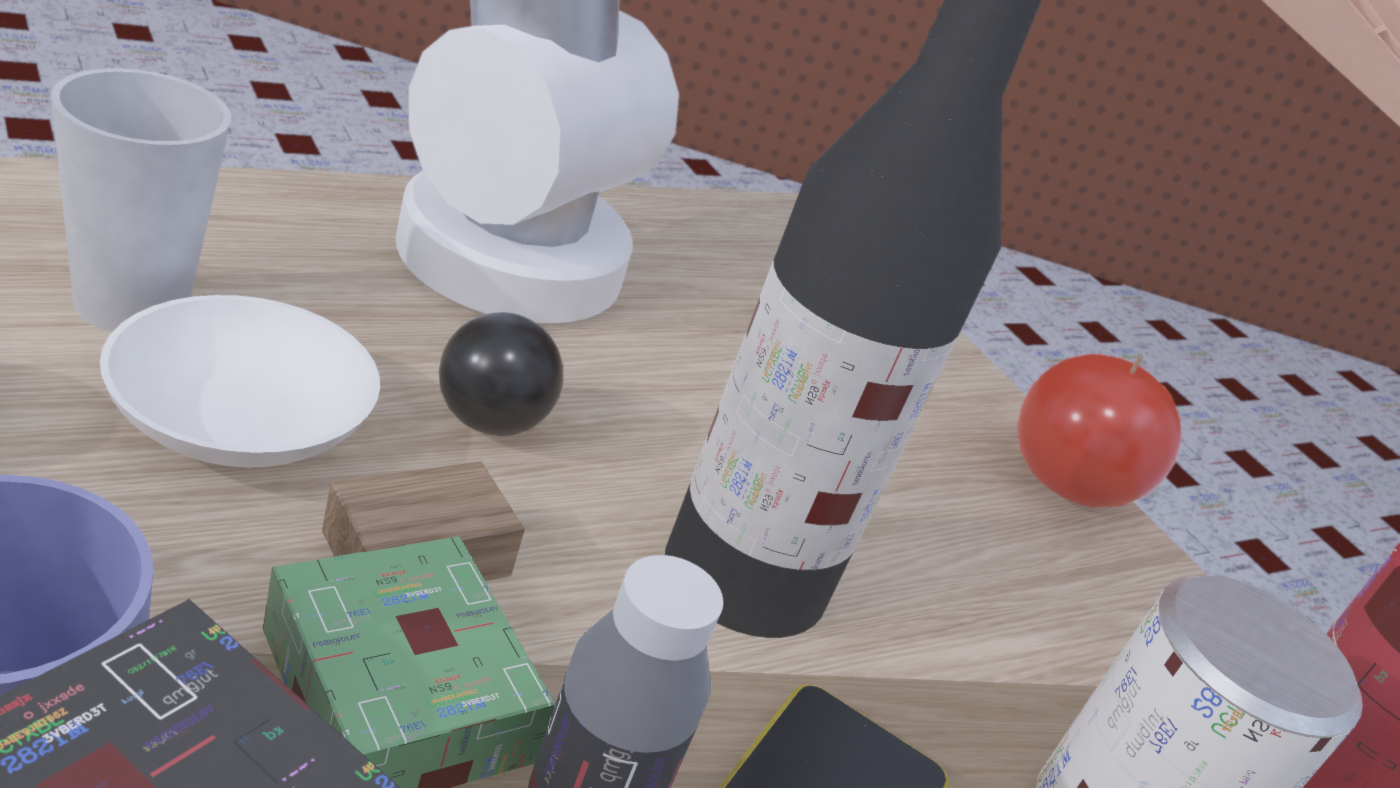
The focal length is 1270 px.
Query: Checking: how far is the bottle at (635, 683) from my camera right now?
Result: ~36.9cm
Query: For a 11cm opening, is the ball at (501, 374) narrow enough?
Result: Yes
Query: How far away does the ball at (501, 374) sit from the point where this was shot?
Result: ~55.5cm
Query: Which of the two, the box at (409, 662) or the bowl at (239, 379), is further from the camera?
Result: The bowl
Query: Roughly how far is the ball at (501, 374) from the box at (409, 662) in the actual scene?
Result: ~16.4cm
